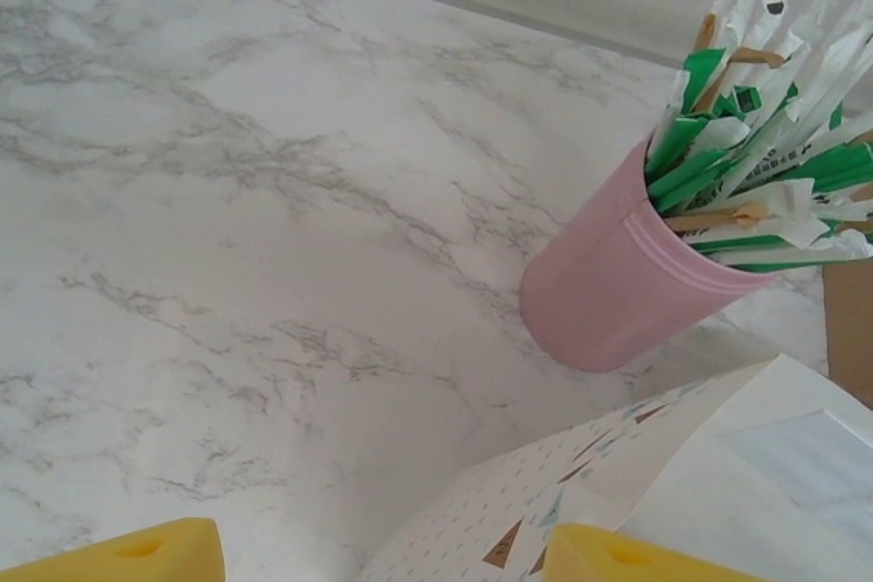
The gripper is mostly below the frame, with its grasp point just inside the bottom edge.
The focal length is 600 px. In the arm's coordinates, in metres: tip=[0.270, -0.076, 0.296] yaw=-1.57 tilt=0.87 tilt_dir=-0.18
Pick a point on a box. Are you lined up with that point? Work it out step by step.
Box: at (786, 498)
Going straight down, the gripper lands at: (286, 571)
Offset right in the picture ≈ 0.145 m
Offset up in the picture ≈ 0.023 m
Picture right, in the arm's axes = (cos(yaw), sin(yaw)) = (cos(-1.57), sin(-1.57)) = (0.001, -1.000)
Picture up, in the arm's axes = (-sin(yaw), cos(yaw)) = (1.000, 0.001)
Move = offset right × picture right + offset up × picture up = 0.145 × (0.001, -1.000) + 0.023 × (1.000, 0.001) = (0.023, -0.145) m
New position = tip + move = (0.270, -0.076) + (0.023, -0.145) = (0.293, -0.221) m
Distance to move = √(0.023² + (-0.145)²) = 0.147 m
Lined up (within 0.02 m)? 0.147 ≥ 0.02, so no
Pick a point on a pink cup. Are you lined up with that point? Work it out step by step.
Pink cup: at (616, 284)
Going straight down, the gripper lands at: (286, 571)
Offset right in the picture ≈ 0.172 m
Offset up in the picture ≈ 0.160 m
Picture right, in the arm's axes = (cos(yaw), sin(yaw)) = (cos(-1.57), sin(-1.57)) = (0.001, -1.000)
Picture up, in the arm's axes = (-sin(yaw), cos(yaw)) = (1.000, 0.001)
Move = offset right × picture right + offset up × picture up = 0.172 × (0.001, -1.000) + 0.160 × (1.000, 0.001) = (0.160, -0.172) m
New position = tip + move = (0.270, -0.076) + (0.160, -0.172) = (0.430, -0.248) m
Distance to move = √(0.160² + (-0.172)²) = 0.235 m
Lined up (within 0.02 m)? 0.235 ≥ 0.02, so no
